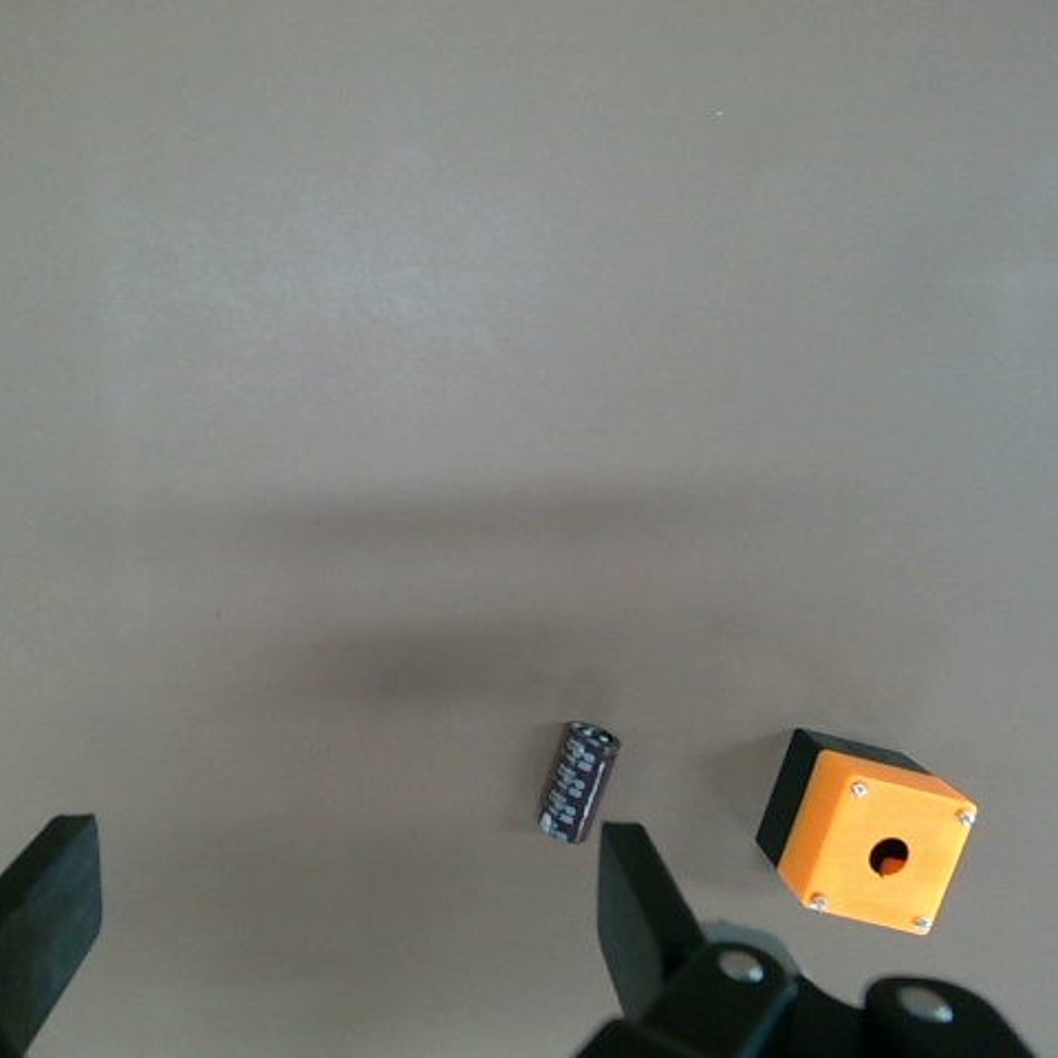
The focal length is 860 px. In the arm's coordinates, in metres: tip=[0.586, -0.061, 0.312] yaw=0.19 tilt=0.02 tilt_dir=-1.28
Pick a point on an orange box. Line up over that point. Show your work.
Orange box: pixel (869, 834)
Going straight down, the gripper lands at: (386, 562)
Error right in the picture ~ 0.250 m
Error up in the picture ~ -0.137 m
Picture right, in the arm's axes = (cos(yaw), sin(yaw)) = (cos(0.19), sin(0.19)) = (0.982, 0.189)
Picture up, in the arm's axes = (-sin(yaw), cos(yaw)) = (-0.189, 0.982)
Move = error right * picture right + error up * picture up = 0.250 * (0.982, 0.189) + (-0.137) * (-0.189, 0.982) = (0.271, -0.087) m
Goal = tip + move = (0.586, -0.061) + (0.271, -0.087) = (0.857, -0.148) m
Distance to move = sqrt(0.271**2 + (-0.087)**2) = 0.285 m
Lined up before moving (within 0.02 m)? 0.285 >= 0.02, so no
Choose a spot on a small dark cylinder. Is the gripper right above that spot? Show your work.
Small dark cylinder: pixel (578, 783)
Going straight down, the gripper lands at: (386, 562)
Error right in the picture ~ 0.104 m
Error up in the picture ~ -0.121 m
Picture right, in the arm's axes = (cos(yaw), sin(yaw)) = (cos(0.19), sin(0.19)) = (0.982, 0.189)
Picture up, in the arm's axes = (-sin(yaw), cos(yaw)) = (-0.189, 0.982)
Move = error right * picture right + error up * picture up = 0.104 * (0.982, 0.189) + (-0.121) * (-0.189, 0.982) = (0.125, -0.099) m
Goal = tip + move = (0.586, -0.061) + (0.125, -0.099) = (0.711, -0.160) m
Distance to move = sqrt(0.125**2 + (-0.099)**2) = 0.159 m
Lined up (within 0.02 m)? 0.159 >= 0.02, so no
